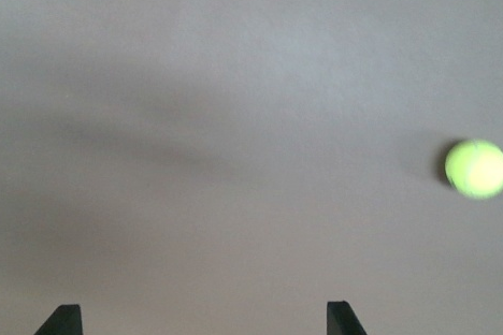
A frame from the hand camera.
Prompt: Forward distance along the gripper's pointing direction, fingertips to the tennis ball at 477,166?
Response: I'd say 31.2 cm.

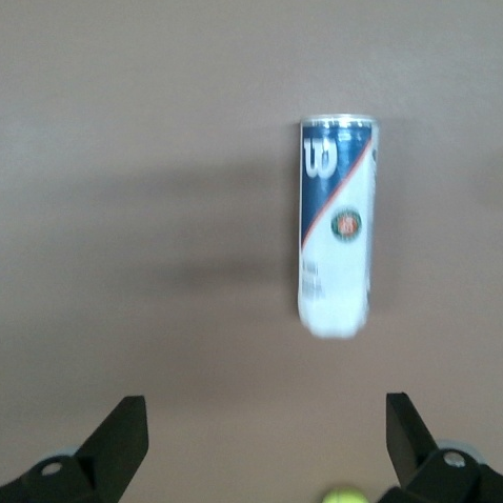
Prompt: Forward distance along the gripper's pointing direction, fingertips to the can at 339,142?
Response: I'd say 20.5 cm.

